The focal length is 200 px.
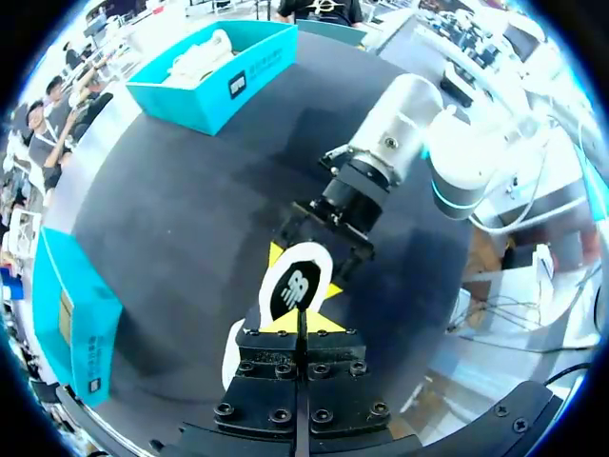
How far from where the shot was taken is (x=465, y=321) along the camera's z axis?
0.738 meters

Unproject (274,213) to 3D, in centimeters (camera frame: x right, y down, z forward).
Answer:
(-4.9, -3.3, 34.4)

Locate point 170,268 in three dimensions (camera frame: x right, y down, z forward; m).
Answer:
(-0.239, 0.065, 0.305)

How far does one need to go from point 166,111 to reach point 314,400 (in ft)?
1.771

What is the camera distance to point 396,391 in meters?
0.290

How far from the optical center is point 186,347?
0.909 ft

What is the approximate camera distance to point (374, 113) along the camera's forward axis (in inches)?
9.03

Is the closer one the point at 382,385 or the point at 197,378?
the point at 197,378

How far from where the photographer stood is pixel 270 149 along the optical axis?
371 mm

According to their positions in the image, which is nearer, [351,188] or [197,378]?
[351,188]

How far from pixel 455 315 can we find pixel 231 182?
112.5cm

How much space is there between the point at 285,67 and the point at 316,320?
0.617 metres

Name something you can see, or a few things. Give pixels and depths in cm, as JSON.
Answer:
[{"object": "black insole", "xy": [297, 287], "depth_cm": 28.0}]

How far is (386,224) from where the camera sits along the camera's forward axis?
361 millimetres

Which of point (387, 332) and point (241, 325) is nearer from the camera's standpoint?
point (241, 325)

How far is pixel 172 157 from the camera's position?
13.70 inches

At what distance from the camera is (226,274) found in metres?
0.315
